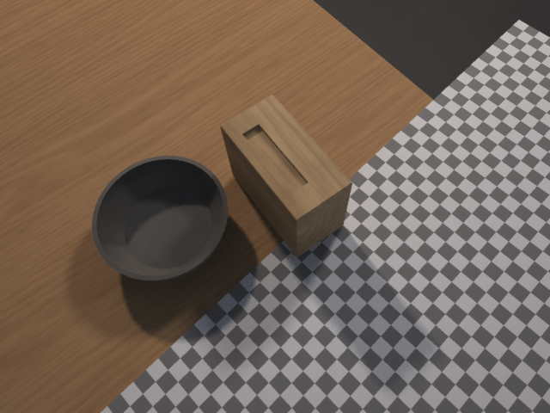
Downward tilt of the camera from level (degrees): 65°
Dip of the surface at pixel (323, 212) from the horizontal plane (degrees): 90°
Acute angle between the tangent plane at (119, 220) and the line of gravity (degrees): 42°
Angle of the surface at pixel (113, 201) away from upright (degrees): 26°
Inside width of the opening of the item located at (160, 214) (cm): 9.9 centimetres
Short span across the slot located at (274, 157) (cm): 1.4 centimetres
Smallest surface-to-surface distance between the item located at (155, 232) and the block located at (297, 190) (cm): 1.7 centimetres
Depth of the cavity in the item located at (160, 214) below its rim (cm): 2.5 centimetres
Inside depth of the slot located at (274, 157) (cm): 0.3 centimetres
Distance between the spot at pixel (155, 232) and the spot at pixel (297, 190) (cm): 13.6 centimetres
